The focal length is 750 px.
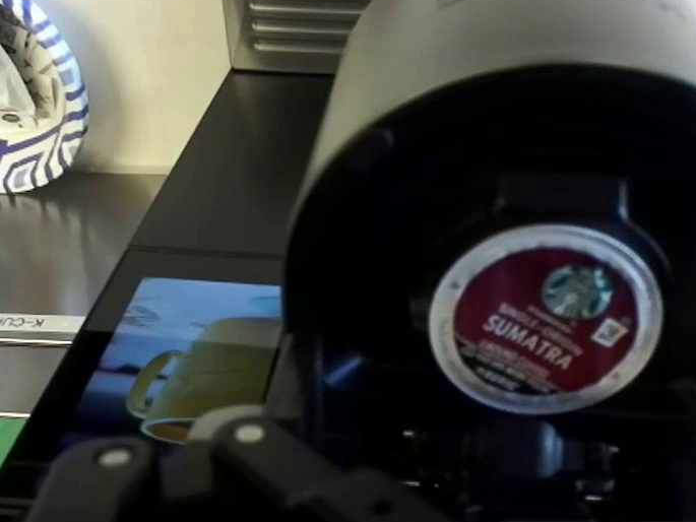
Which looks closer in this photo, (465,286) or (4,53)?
(465,286)

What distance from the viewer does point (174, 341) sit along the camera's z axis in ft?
0.821

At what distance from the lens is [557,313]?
160mm

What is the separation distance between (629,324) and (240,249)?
166 millimetres

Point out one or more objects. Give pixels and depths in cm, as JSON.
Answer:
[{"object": "coffee making machine", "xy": [374, 246], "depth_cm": 16.6}]

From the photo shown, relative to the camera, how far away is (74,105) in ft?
1.478

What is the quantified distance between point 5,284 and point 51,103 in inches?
5.02

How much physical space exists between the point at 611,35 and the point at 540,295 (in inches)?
2.13

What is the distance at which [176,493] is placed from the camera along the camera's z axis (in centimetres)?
11.0

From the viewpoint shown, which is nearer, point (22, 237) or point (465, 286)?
point (465, 286)

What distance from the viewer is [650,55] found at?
0.140 metres

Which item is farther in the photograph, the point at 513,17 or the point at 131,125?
the point at 131,125

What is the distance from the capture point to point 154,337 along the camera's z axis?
0.252m

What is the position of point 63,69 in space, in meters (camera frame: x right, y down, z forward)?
(-0.162, -0.109, 0.437)

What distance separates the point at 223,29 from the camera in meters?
0.448

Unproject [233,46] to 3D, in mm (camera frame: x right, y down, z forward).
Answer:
(-62, -116, 411)

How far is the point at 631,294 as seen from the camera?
156 mm

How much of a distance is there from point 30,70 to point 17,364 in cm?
19.9
